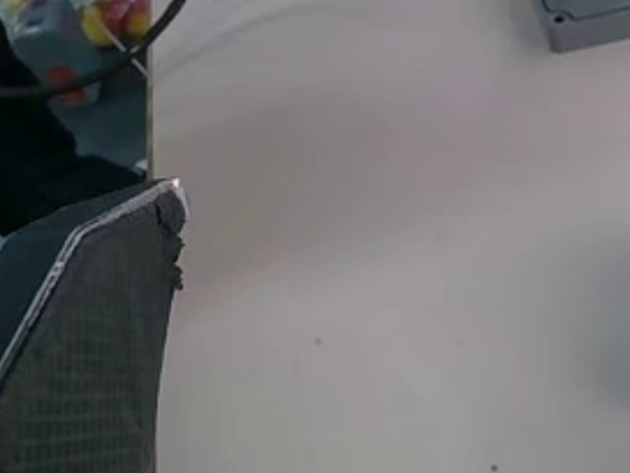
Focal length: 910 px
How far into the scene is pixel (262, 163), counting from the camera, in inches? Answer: 14.6 in from the camera.
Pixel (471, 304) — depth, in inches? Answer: Pixel (471, 304) sits about 11.8 in away.
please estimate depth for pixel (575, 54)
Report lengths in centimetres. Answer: Roughly 36.2 cm from the viewpoint.
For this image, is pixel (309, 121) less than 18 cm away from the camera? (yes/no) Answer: No
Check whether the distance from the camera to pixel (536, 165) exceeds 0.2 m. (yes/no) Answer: Yes
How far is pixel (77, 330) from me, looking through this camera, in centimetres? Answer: 7.7 cm.
